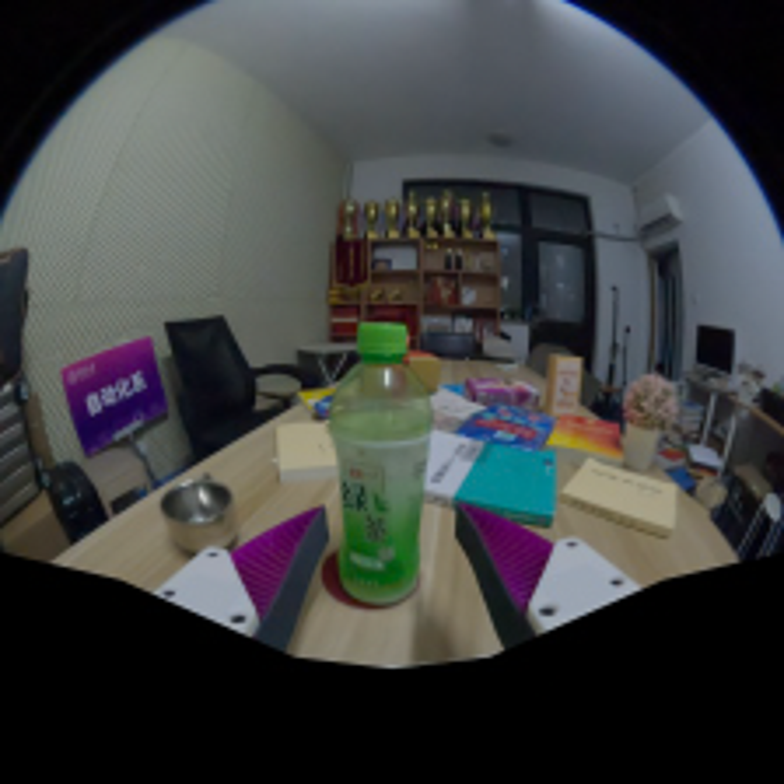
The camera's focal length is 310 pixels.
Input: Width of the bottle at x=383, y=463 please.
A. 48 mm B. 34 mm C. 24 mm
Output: A
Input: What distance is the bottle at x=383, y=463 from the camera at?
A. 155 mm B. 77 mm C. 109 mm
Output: A
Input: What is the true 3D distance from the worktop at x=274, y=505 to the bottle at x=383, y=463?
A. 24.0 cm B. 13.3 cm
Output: A
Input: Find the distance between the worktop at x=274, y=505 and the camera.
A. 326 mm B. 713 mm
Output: A
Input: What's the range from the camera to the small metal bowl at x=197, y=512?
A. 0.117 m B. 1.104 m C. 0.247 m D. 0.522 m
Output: C
